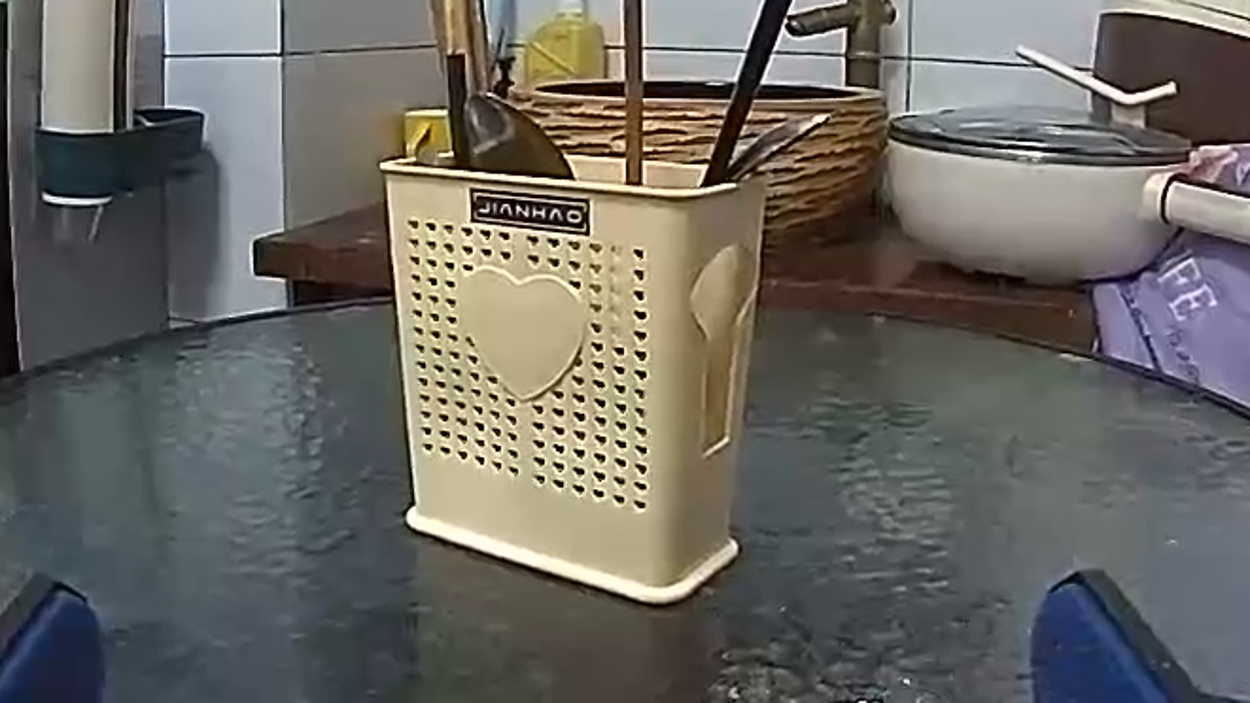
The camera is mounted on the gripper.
<question>Depth reading at the woven basin, in cm? Digits only.</question>
<answer>105.3</answer>
<question>Test: the cream perforated utensil holder width greater than 30 cm?</question>
<answer>no</answer>
<question>How far into the scene is the pot, counting from the camera, in cm? Digits only.</question>
<answer>88.0</answer>
<question>How far off is the cream perforated utensil holder from whoever took this picture, in cm? Digits only.</question>
<answer>41.9</answer>
